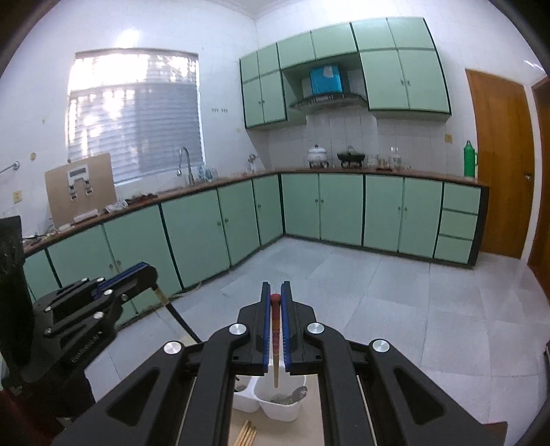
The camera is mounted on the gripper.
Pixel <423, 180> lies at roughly 138 centimeters from the camera.
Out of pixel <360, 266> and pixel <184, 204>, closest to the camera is pixel <184, 204>.
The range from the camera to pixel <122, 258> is 109 centimeters.
